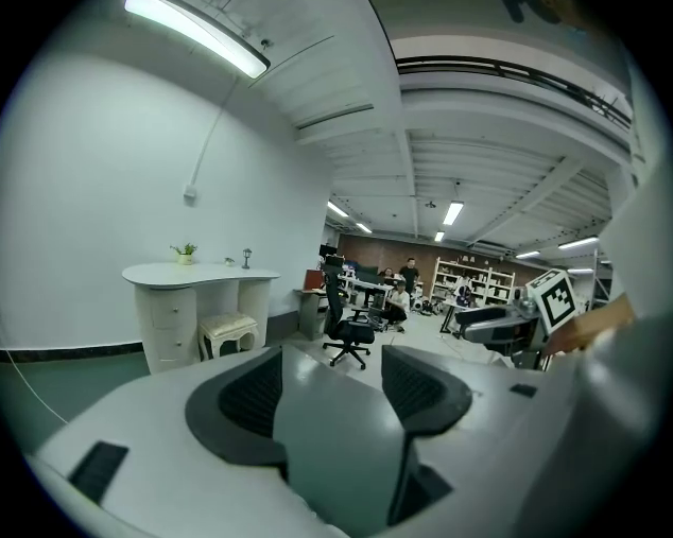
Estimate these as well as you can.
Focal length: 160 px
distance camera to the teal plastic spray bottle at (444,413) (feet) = No teal plastic spray bottle in this image.
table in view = Yes.
